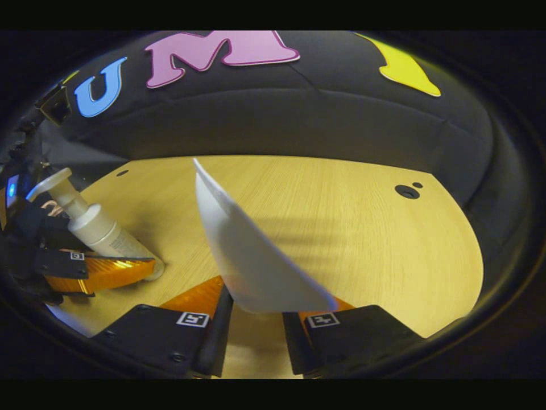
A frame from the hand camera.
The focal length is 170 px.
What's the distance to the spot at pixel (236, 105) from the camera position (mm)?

Approx. 325 mm.

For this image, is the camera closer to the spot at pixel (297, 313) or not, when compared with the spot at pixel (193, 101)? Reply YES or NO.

YES.

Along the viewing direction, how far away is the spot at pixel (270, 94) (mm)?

Approx. 292 mm.

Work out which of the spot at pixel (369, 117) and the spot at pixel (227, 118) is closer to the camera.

The spot at pixel (369, 117).

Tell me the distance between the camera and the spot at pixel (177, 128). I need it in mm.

Approx. 394 mm.

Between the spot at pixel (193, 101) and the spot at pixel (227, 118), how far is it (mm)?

Approx. 113 mm.

